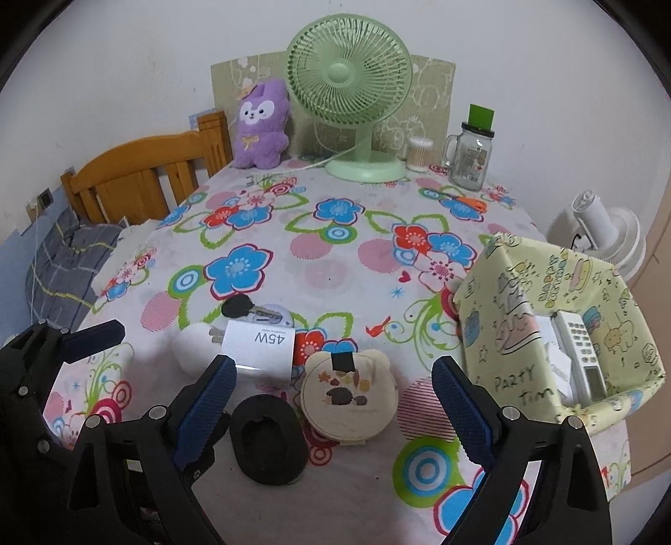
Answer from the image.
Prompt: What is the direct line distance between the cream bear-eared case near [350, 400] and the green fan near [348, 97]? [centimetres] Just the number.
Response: 40.8

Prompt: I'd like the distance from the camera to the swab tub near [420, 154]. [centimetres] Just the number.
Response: 49.1

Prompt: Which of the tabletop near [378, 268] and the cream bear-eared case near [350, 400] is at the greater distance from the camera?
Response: tabletop

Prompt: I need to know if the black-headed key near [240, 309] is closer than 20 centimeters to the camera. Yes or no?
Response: no

